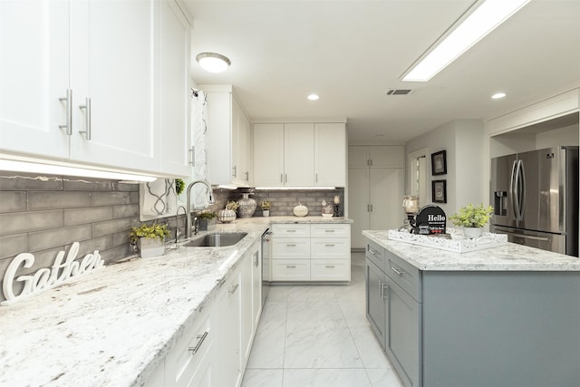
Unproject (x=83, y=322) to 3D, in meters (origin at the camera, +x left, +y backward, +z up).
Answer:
(0.58, -0.78, -0.36)

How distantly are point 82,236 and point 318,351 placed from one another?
186 cm

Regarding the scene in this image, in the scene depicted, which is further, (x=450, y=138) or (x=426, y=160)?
(x=426, y=160)

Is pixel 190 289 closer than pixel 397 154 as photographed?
Yes

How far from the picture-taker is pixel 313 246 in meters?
3.77

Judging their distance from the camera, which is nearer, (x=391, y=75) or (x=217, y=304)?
(x=217, y=304)

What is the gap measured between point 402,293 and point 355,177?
464 centimetres

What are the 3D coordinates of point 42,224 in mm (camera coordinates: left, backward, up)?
(930, -1037, -116)

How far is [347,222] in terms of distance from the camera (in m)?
3.74

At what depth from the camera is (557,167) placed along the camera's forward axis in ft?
9.66

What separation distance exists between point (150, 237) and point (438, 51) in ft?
8.07

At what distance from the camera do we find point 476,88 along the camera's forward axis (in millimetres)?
2959

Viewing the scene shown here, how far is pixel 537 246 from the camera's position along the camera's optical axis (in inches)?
123

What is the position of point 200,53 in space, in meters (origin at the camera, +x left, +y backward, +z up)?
(0.72, -2.22, 1.12)

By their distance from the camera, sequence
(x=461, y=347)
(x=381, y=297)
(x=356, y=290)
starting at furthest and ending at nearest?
(x=356, y=290) → (x=381, y=297) → (x=461, y=347)

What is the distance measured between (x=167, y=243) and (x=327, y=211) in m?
2.64

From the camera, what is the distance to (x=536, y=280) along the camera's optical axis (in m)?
1.46

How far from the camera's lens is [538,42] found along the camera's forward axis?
2068mm

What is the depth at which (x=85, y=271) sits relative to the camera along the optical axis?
1212 mm

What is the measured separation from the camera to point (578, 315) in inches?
57.6

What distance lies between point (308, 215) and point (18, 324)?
3868 millimetres

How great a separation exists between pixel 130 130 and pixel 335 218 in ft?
10.6

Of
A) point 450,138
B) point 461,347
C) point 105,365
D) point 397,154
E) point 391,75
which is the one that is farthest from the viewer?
point 397,154
